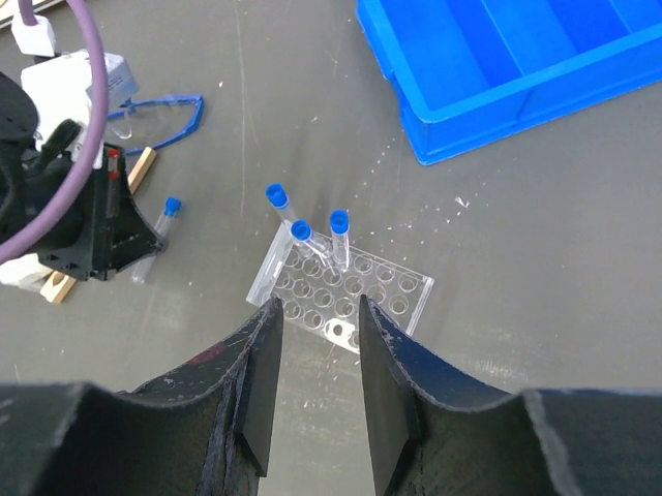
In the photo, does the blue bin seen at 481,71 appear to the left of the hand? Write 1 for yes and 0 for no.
0
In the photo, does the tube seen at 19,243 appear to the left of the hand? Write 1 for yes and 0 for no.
1
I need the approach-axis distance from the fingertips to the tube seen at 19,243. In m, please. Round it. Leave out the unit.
0.07
